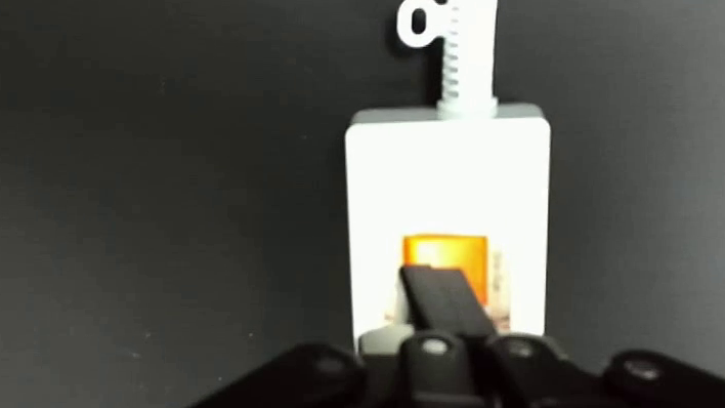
**distance from camera to the bright orange switch (cm)? It may not be in the frame, in which case answer "NOT_FOUND".**
Around 19.7 centimeters.

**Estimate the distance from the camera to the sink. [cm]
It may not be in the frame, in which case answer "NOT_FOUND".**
NOT_FOUND

**In the actual world, the spot at 110,264 is how far from the spot at 85,140 (cm)?**
I get 4.2 centimeters.

**Which has more distance from the camera: the spot at 101,321 or the spot at 513,57?**
The spot at 101,321 sits farther back.

